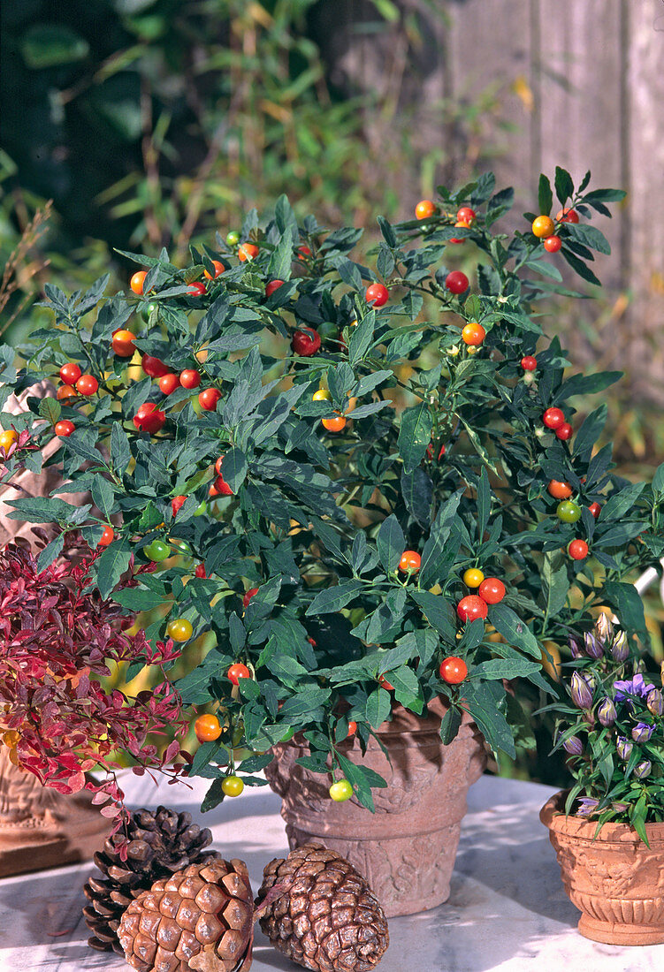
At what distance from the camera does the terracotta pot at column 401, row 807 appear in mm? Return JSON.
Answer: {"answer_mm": 1185}
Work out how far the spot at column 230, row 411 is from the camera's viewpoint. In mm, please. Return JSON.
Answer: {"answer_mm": 1049}
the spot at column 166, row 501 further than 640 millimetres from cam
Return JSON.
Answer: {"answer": true}
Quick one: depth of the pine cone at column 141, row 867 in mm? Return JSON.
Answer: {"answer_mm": 1178}
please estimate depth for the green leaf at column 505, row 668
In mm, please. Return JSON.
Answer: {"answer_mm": 1083}
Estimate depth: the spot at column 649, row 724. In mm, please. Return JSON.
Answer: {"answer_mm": 1148}
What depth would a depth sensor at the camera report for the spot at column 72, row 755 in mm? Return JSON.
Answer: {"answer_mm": 1099}
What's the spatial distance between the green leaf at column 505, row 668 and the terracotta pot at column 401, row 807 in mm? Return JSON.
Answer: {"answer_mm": 174}
